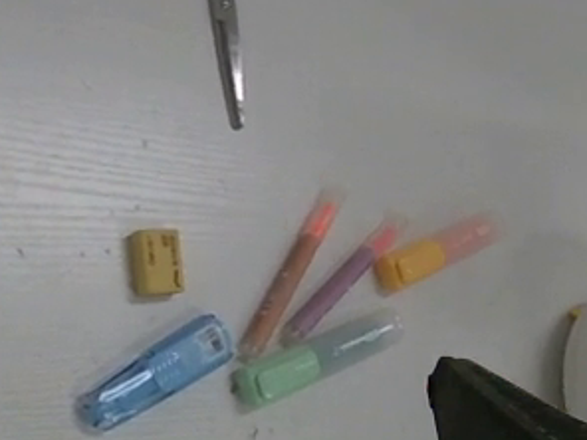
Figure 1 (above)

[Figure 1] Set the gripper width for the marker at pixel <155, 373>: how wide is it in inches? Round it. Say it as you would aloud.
one inch
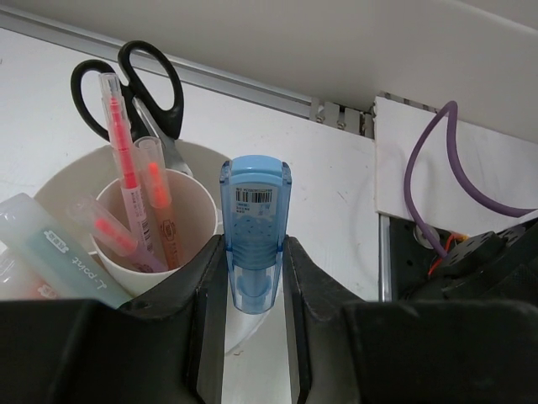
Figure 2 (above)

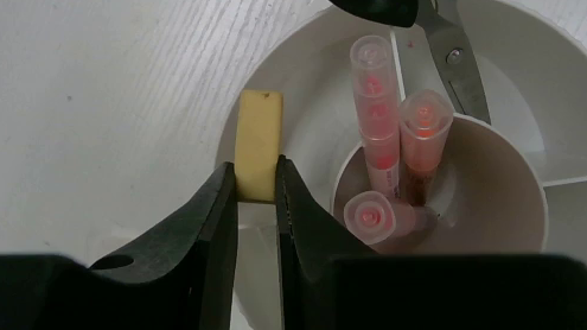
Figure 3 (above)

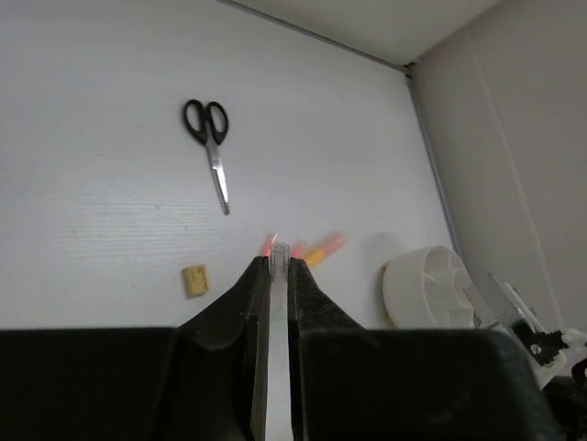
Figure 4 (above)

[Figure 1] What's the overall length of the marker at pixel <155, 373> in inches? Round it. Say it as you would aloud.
three inches
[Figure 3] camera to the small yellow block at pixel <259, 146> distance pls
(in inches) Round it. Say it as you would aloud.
six inches
